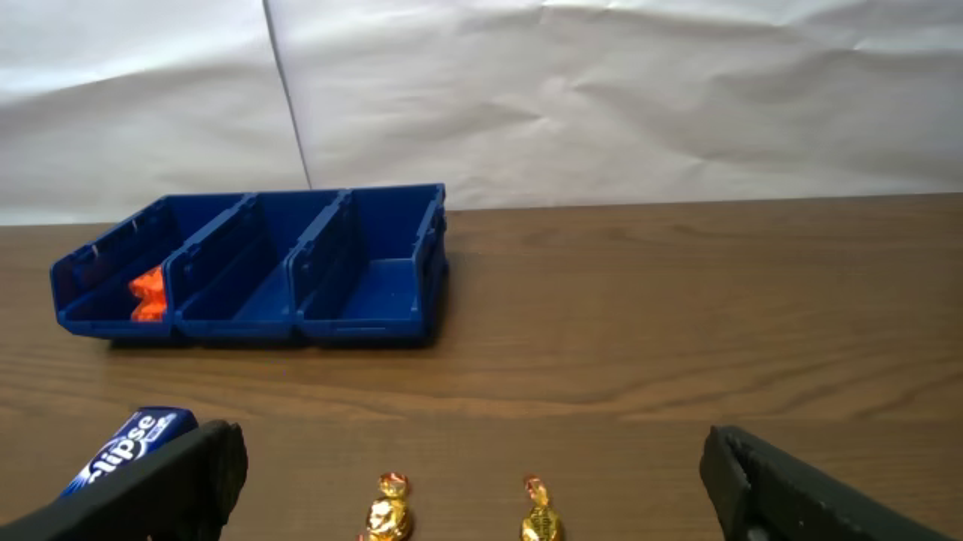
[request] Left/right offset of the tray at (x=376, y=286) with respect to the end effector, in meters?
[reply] 0.101 m to the left
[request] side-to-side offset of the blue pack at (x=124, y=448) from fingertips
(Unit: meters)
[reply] 0.209 m to the left
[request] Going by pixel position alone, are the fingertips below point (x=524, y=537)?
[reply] no
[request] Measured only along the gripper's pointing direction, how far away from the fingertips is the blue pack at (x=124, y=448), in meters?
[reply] 0.125 m
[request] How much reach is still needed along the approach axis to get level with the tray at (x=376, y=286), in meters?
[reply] 0.322 m
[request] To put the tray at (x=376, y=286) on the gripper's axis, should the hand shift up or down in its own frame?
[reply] down
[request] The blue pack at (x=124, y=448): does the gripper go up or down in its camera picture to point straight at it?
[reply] down
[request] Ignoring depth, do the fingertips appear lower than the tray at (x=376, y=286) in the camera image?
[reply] yes
